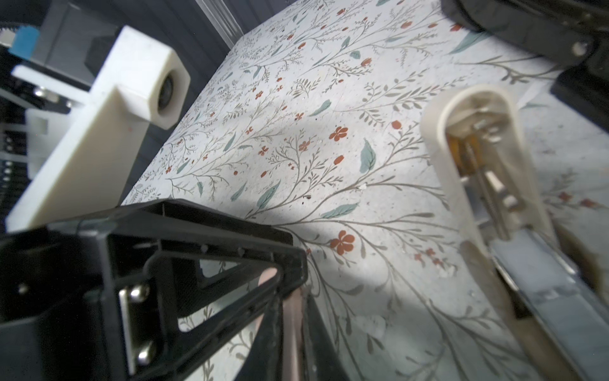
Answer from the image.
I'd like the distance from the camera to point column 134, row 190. about 441 millimeters
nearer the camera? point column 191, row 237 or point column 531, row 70 point column 191, row 237
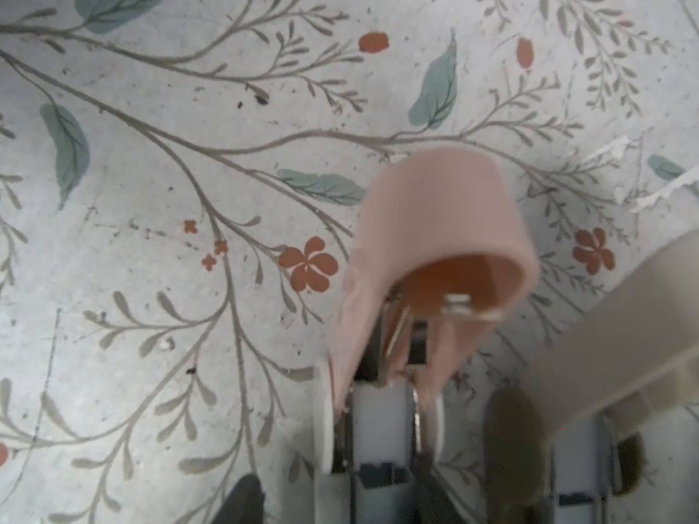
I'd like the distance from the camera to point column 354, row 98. about 124 millimeters
